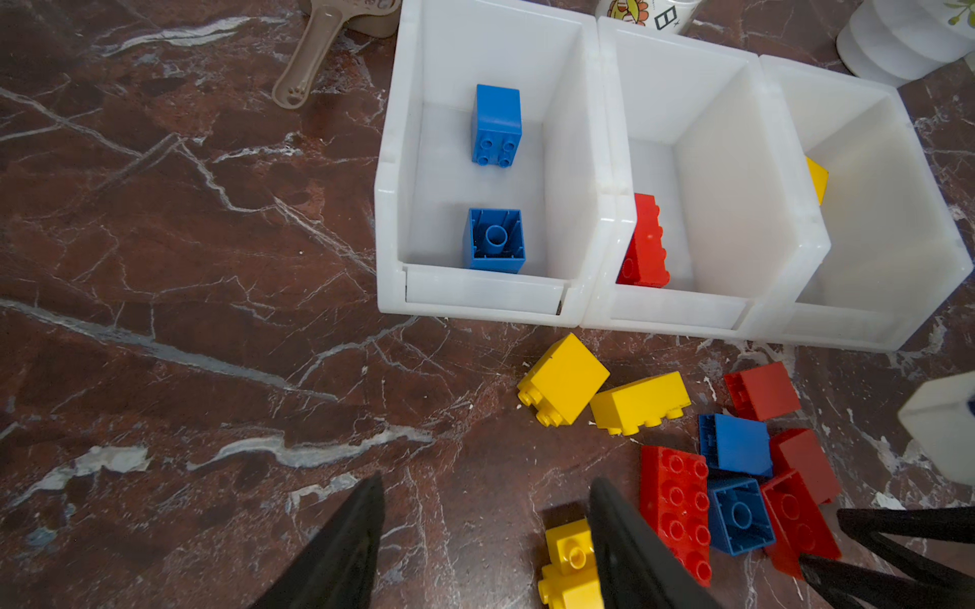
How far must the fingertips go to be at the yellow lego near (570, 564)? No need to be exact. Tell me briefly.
I'd put it at 12 centimeters.

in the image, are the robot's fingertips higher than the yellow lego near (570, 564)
Yes.

